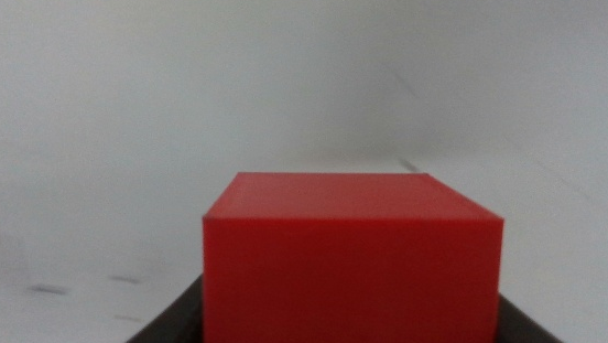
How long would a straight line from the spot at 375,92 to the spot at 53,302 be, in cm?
13.4 cm.

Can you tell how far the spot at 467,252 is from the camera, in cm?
9.0 cm.

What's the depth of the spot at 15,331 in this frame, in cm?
17.4 cm.

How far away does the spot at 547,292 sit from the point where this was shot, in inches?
7.3 in.

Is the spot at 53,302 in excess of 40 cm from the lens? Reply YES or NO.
NO.

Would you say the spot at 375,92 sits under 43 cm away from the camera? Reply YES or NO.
YES.

